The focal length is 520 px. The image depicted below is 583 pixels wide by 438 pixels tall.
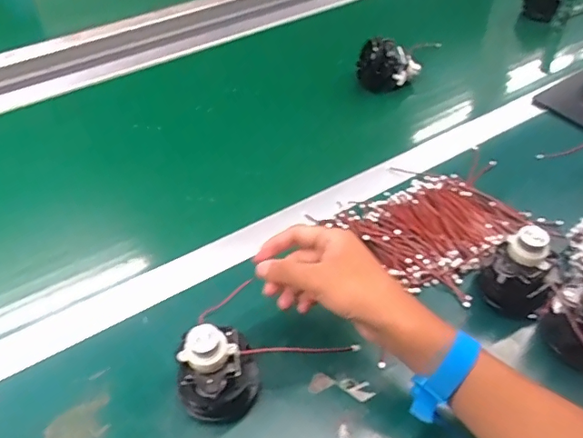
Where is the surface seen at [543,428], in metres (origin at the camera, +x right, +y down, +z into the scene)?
(0.181, 0.150, 0.370)

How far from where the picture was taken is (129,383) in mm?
460

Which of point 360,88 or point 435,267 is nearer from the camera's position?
point 435,267

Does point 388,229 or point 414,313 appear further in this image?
point 388,229

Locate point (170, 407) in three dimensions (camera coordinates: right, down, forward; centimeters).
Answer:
(-10.4, 16.1, 44.2)

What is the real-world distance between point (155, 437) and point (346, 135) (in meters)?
0.635

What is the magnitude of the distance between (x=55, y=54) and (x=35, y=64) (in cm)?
3.8

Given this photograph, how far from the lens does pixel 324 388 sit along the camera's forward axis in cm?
45.5

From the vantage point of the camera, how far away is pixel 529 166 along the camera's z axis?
659mm

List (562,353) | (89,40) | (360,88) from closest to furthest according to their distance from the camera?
(562,353)
(360,88)
(89,40)

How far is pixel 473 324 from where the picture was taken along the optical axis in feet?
1.677

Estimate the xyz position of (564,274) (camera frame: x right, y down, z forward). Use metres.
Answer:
(0.271, 0.055, 0.512)

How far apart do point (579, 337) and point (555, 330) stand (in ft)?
0.065

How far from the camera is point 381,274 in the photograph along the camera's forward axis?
40.1 centimetres

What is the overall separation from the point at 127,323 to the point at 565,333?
1.305 ft

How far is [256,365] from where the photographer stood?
1.492ft

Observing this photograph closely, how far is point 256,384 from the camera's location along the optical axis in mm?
444

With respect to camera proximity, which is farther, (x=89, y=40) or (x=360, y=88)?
(x=89, y=40)

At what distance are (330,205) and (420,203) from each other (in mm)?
102

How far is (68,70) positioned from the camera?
3.030 ft

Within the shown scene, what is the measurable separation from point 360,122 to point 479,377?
0.579 m

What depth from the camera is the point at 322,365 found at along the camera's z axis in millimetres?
466

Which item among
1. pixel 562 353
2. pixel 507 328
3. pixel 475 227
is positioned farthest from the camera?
pixel 475 227
